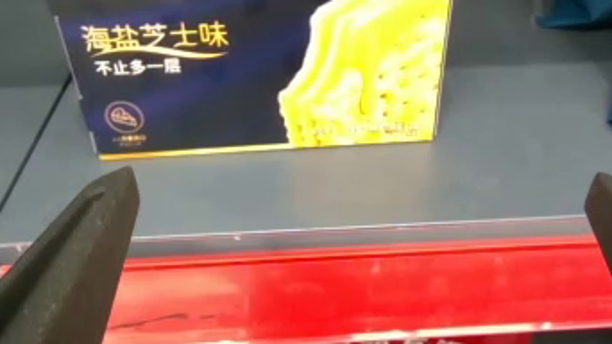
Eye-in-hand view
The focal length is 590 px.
Query: Locate the navy biscuit box with one point. Answer "not visible" if you can't see it.
Result: (247,31)
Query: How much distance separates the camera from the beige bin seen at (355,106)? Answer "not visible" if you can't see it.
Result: not visible
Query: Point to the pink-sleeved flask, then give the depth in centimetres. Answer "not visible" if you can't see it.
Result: not visible
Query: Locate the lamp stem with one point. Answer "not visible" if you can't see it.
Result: not visible
